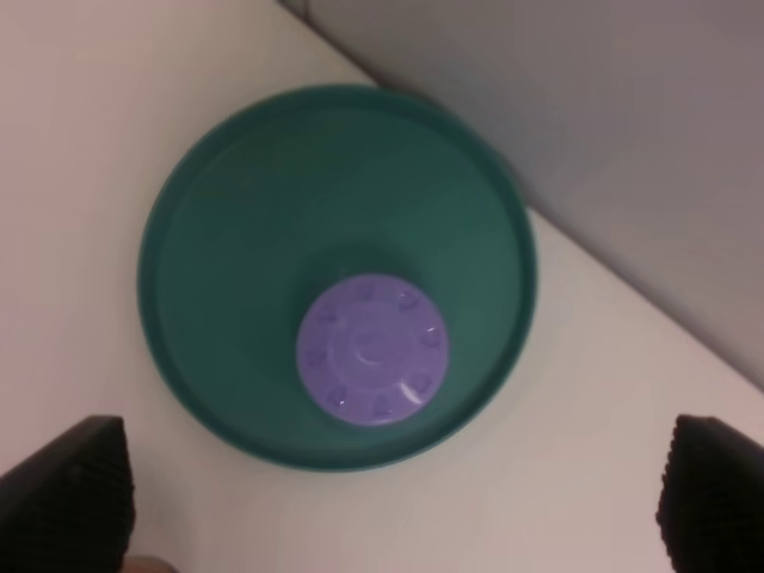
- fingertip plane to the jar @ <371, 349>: 24.0 centimetres
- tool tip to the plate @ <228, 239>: 32.0 centimetres
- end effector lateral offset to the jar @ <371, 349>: left 0.2 centimetres
